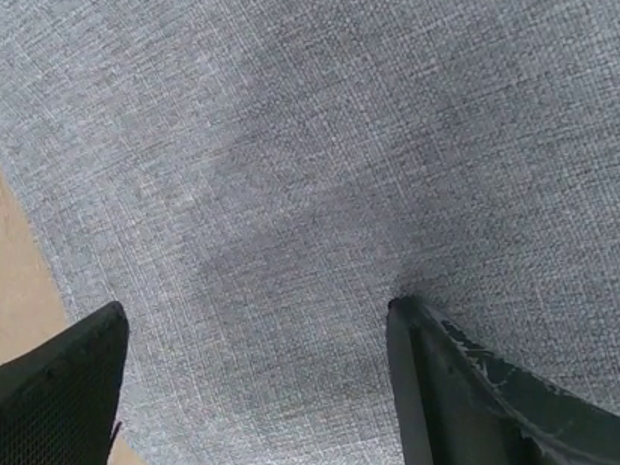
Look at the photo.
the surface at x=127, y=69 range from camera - 146mm
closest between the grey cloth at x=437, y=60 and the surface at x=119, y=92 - The grey cloth at x=437, y=60
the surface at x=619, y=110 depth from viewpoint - 112mm
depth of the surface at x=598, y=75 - 110mm
